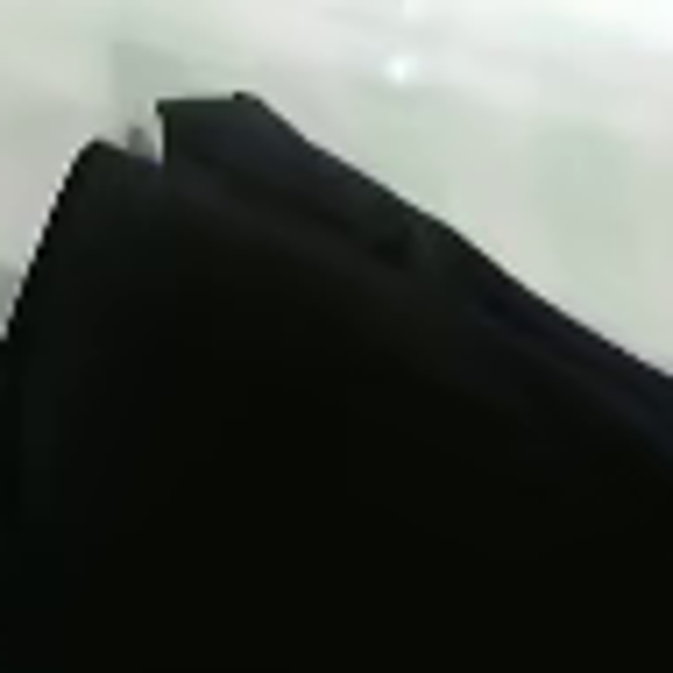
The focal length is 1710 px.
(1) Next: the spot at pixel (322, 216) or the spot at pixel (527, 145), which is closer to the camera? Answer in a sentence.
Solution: The spot at pixel (322, 216) and the spot at pixel (527, 145) differ in depth, and the closer of them is the spot at pixel (322, 216).
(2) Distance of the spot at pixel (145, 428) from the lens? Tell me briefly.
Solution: The depth of the spot at pixel (145, 428) is 44.4 centimeters.
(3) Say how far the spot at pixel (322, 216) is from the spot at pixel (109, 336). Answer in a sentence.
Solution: The actual distance between the spot at pixel (322, 216) and the spot at pixel (109, 336) is close to 8.8 centimeters.
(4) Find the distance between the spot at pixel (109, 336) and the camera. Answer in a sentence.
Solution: The spot at pixel (109, 336) has a depth from the camera of 44.9 centimeters.
